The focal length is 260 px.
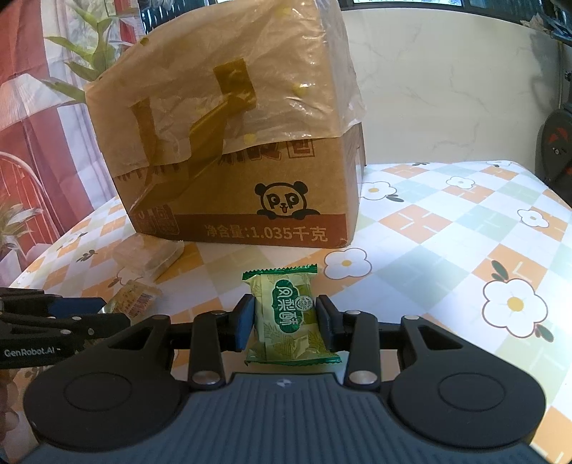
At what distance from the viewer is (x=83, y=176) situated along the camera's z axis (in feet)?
1.77

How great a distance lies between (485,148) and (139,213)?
160.5 cm

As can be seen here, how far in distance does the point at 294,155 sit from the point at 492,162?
1.237ft

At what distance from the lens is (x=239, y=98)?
17.4cm

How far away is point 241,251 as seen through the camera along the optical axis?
0.853 feet

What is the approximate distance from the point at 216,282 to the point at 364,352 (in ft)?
0.59

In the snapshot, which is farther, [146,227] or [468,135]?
[468,135]

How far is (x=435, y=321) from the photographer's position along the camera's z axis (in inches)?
5.69

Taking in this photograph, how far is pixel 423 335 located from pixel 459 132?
58.94 inches

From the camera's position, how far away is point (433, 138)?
119.3cm

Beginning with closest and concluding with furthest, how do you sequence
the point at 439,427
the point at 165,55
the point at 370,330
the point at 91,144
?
the point at 439,427, the point at 370,330, the point at 165,55, the point at 91,144

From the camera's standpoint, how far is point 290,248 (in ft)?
0.81

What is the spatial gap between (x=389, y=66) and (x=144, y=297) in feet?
4.57

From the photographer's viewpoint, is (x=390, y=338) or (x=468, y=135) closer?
(x=390, y=338)

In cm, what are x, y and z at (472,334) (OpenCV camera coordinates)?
(11.6, 6.0, 12.6)

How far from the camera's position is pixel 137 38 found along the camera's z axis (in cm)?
58.8

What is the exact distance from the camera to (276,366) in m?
0.13

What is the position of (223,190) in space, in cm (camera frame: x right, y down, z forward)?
(-5.5, -4.2, 23.5)

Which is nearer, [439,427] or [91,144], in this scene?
[439,427]

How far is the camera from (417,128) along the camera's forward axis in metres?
1.19

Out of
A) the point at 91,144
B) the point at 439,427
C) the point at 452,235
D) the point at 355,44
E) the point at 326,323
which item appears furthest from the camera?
the point at 355,44

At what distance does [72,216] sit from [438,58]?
161.5 cm

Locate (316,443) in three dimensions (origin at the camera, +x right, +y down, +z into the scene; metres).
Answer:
(0.006, 0.037, 0.037)
